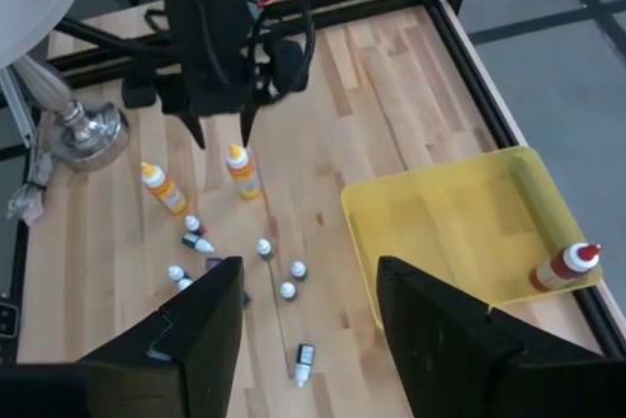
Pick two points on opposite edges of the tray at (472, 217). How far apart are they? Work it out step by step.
Real size ~ 25.9 cm
Edge pixels: (359, 260), (570, 212)
Size in pixels = sqrt((570 - 359)**2 + (260 - 212)**2) = 216 px
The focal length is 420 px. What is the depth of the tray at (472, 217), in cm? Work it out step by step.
Distance from the camera = focal length * real size / size in pixels = 420 * 25.9 / 216 = 50.4 cm
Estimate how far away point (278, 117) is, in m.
0.676
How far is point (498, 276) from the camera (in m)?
0.521
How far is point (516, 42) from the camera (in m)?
1.757
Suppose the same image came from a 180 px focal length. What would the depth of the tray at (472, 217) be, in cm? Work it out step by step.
Distance from the camera = focal length * real size / size in pixels = 180 * 25.9 / 216 = 21.6 cm
